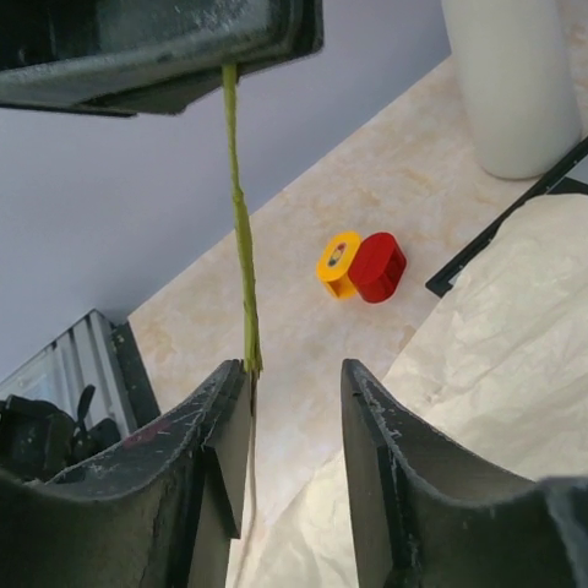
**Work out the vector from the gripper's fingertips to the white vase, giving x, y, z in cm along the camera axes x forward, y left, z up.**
(25.8, -15.9, 22.3)

